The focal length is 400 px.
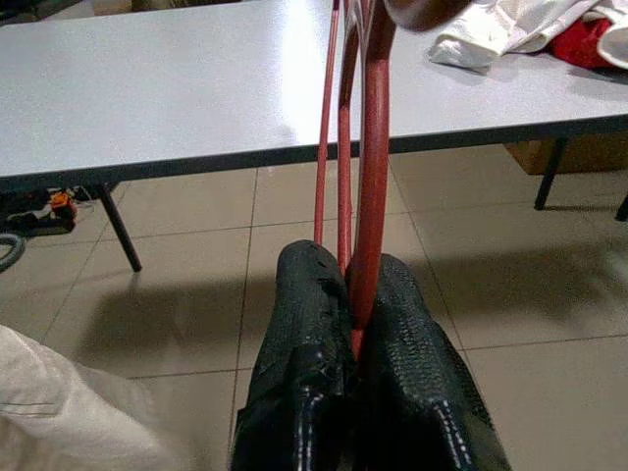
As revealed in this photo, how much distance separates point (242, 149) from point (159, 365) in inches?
33.00

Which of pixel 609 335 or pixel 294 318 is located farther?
pixel 609 335

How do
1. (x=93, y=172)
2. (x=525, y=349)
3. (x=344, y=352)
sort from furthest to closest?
(x=525, y=349) → (x=93, y=172) → (x=344, y=352)

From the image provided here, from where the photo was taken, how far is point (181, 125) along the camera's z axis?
35.9cm

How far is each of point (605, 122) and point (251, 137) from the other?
0.926 feet

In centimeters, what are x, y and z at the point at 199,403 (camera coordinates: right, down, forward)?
(-24.8, 38.2, 90.3)

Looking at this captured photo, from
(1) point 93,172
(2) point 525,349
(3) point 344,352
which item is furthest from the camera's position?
(2) point 525,349

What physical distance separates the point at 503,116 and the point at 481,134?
3.1 centimetres

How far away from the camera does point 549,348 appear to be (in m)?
0.921

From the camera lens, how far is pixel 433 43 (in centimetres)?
47.1

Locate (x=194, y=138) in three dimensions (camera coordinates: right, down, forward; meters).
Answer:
(-0.096, -0.079, 0.335)

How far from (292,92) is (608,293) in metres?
1.047

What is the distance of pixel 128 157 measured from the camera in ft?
1.046

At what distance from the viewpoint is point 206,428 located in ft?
2.823

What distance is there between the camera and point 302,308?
66mm

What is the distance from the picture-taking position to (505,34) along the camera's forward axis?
0.406 metres

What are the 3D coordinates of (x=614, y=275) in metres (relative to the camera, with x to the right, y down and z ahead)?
(0.815, 0.111, 1.068)

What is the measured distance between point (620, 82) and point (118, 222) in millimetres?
1116

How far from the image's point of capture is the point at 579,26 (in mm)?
401

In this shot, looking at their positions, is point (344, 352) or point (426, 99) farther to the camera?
point (426, 99)

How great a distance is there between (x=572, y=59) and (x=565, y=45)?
0.068ft

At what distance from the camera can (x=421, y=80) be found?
1.289 feet

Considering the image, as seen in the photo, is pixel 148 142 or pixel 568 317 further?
pixel 568 317
